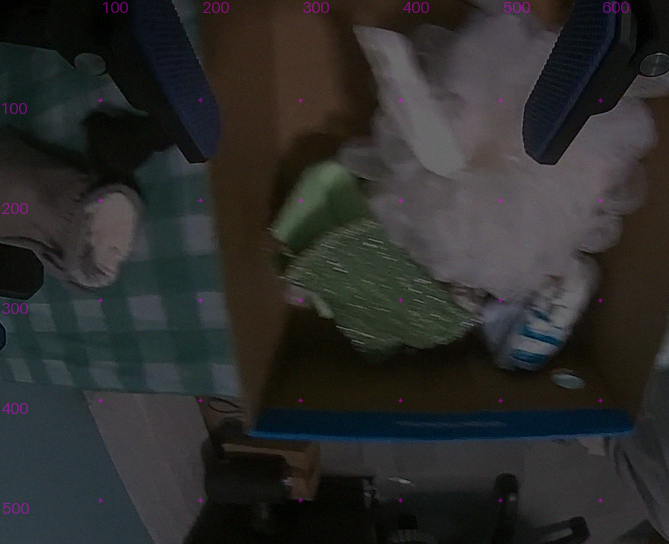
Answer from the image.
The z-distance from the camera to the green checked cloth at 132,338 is 375 millimetres.
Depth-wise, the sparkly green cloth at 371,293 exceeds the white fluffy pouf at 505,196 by 70 millimetres.
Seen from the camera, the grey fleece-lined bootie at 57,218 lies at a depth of 298 millimetres.
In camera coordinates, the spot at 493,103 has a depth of 178 millimetres.
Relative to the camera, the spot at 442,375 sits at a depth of 287 millimetres.
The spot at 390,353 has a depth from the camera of 295 millimetres.
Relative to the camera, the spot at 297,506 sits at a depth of 1131 millimetres.
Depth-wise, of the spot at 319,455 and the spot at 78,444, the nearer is the spot at 78,444.
